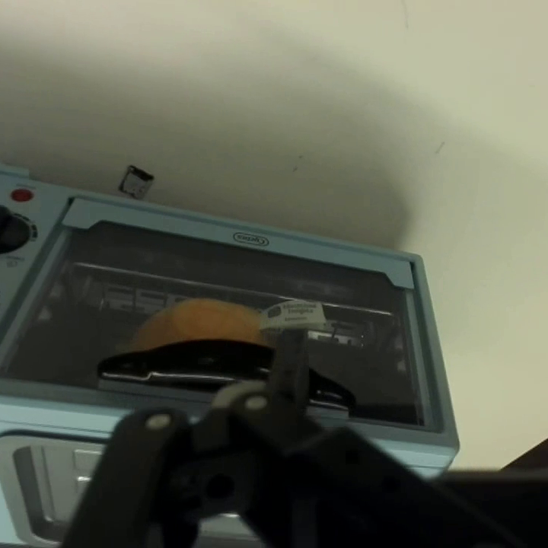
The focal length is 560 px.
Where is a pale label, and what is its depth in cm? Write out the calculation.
Location: (294, 314)
Opposite edges: (261, 315), (323, 314)
Size in pixels = sqrt((323 - 261)**2 + (315 - 314)**2) = 62 px
Real size ~ 3.9 cm
Distance from the camera = focal length * real size / size in pixels = 560 * 3.9 / 62 = 35.2 cm
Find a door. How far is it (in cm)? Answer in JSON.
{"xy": [193, 267], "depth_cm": 36.3}
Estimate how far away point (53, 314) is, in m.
0.312
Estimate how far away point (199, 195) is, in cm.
42.1
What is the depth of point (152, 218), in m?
0.379
